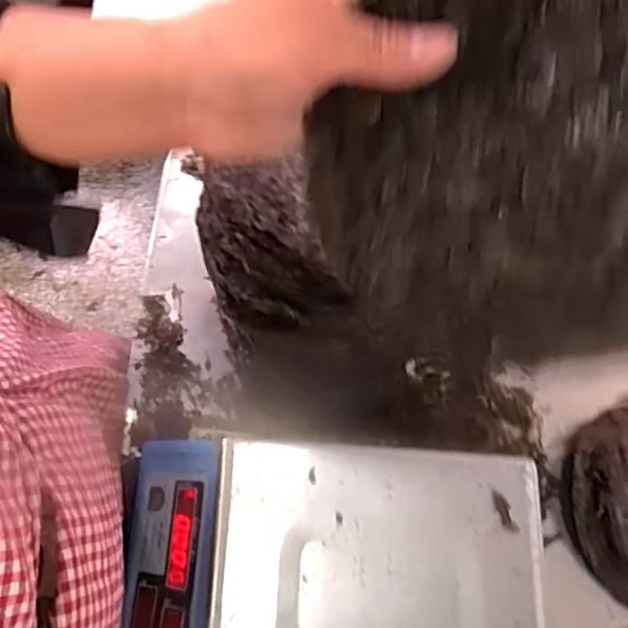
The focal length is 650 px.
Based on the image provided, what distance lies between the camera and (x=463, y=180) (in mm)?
265

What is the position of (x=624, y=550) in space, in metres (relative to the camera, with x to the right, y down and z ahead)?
(0.284, 0.219, 0.661)

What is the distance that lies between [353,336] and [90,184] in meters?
1.13

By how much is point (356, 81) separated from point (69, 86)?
0.11m

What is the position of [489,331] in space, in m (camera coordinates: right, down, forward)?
(0.074, 0.006, 0.297)

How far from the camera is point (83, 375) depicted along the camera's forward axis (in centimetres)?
47.4

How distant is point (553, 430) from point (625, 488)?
0.08 metres

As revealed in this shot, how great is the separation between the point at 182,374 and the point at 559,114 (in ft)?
1.61

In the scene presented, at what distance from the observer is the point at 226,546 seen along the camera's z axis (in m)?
0.45

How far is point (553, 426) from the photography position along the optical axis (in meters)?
0.71

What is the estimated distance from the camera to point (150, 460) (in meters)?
0.53

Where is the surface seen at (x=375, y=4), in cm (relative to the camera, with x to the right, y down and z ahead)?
(2.1, -11.6, 24.0)

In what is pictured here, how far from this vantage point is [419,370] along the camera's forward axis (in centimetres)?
70.5

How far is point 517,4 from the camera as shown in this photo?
236 millimetres

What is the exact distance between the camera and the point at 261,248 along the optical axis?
1.382 feet

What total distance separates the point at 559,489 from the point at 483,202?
511 millimetres

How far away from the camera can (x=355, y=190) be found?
27.6 centimetres
